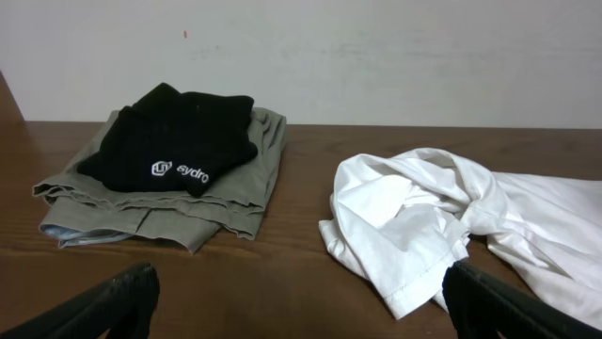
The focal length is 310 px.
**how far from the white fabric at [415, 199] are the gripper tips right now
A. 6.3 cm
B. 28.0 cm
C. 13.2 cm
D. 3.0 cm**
B

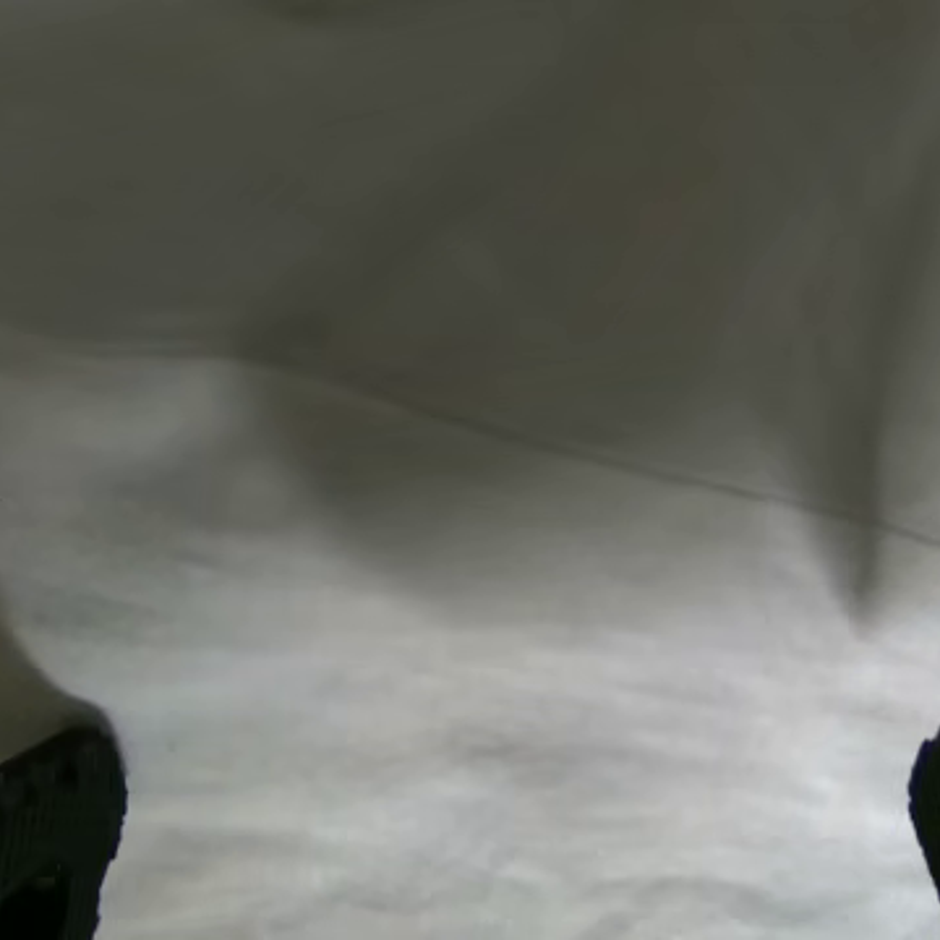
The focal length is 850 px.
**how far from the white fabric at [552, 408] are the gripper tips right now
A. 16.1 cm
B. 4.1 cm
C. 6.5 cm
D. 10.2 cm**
B

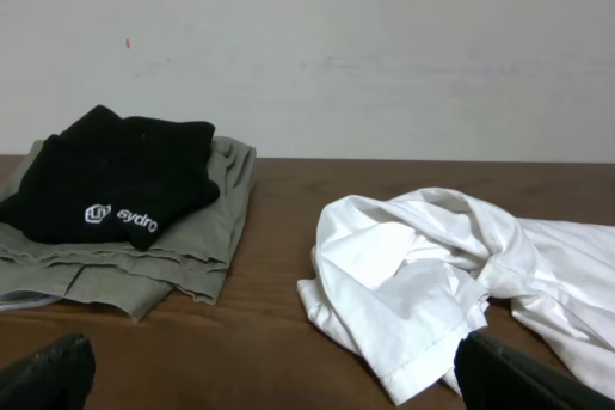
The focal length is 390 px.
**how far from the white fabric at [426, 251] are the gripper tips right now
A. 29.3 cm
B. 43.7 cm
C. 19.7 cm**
A

